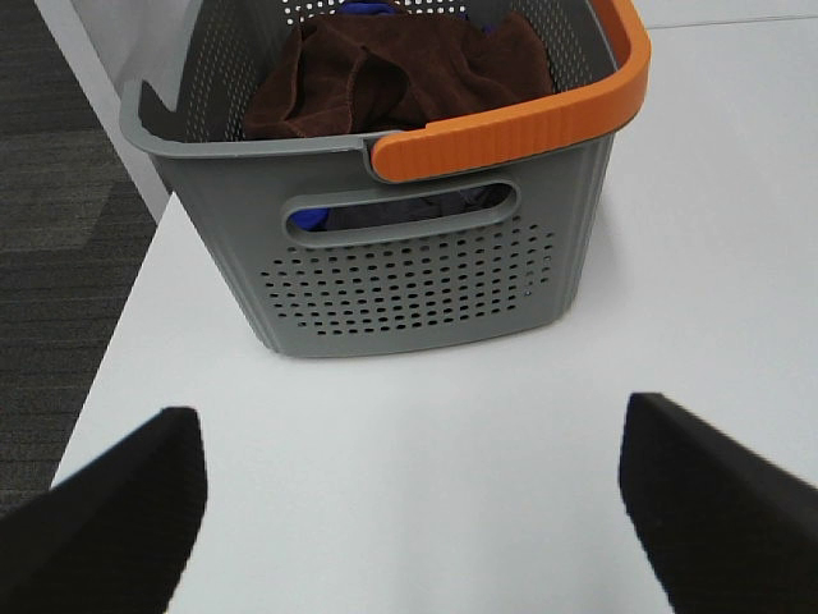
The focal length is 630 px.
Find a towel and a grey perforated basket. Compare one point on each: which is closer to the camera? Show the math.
Towel: at (398, 70), depth ≈ 46.5 cm
Grey perforated basket: at (422, 274), depth ≈ 36.2 cm
Compare the depths: 36.2 < 46.5
Answer: grey perforated basket
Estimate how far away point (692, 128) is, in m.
0.56
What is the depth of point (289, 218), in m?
0.33
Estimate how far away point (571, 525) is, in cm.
34.7
